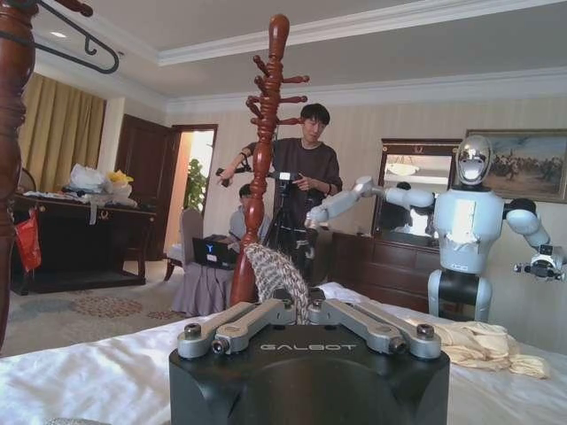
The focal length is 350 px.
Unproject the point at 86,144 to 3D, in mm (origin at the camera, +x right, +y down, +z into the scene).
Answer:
(-2910, -1064, 5200)

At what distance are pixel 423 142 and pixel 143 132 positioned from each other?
3.74 metres

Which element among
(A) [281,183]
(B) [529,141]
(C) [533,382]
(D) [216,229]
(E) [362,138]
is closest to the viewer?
(C) [533,382]

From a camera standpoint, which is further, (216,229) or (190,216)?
(216,229)

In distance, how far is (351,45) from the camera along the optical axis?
297.3 cm

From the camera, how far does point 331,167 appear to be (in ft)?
7.87

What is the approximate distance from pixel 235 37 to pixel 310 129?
1.73 m

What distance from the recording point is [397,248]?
299.0cm

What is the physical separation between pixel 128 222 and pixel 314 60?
8.077ft

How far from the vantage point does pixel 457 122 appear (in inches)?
128.23

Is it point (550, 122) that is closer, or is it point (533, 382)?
point (533, 382)

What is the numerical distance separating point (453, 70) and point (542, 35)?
2.478 ft

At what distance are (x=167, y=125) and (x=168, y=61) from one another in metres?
1.59

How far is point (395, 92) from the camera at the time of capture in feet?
11.78

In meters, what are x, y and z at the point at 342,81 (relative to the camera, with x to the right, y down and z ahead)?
(0.693, -1.469, 3.810)

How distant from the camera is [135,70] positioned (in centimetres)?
434.3

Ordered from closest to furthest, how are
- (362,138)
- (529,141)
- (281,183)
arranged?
(281,183) → (529,141) → (362,138)

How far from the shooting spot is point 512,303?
2901mm

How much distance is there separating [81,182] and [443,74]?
11.656 feet

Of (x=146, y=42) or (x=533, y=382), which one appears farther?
(x=146, y=42)

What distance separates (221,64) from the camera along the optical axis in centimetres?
375.4

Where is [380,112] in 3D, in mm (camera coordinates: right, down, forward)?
(1068, -1082, 3658)

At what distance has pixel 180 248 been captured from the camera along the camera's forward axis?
155.92 inches
